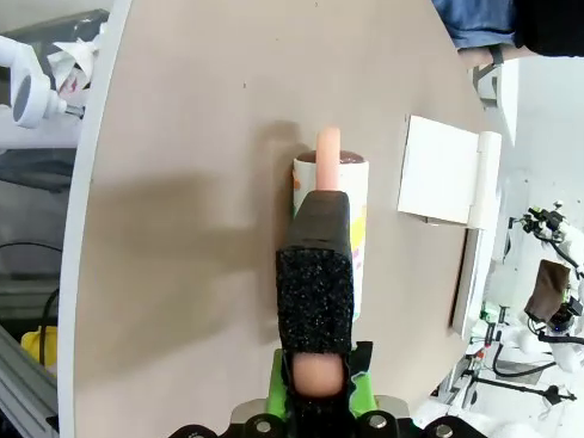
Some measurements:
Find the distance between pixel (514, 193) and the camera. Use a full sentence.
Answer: The z-distance from the camera to pixel (514, 193) is 3.763 meters.
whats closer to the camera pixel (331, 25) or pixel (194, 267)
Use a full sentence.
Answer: Weighing pixel (331, 25) against pixel (194, 267) for camera distance, the nearer is pixel (194, 267).
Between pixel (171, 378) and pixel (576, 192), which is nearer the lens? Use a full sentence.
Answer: Of the two, pixel (576, 192) and pixel (171, 378), the one nearest the camera is pixel (171, 378).
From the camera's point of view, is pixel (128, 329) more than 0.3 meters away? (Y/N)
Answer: N
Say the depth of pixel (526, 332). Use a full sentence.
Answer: The distance from the camera to pixel (526, 332) is 1.930 meters.
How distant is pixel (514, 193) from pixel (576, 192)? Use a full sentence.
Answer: The actual distance between pixel (576, 192) and pixel (514, 193) is close to 0.620 meters.
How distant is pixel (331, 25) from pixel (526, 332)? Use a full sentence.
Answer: A string stretched from pixel (526, 332) to pixel (331, 25) would measure 2.135 meters.
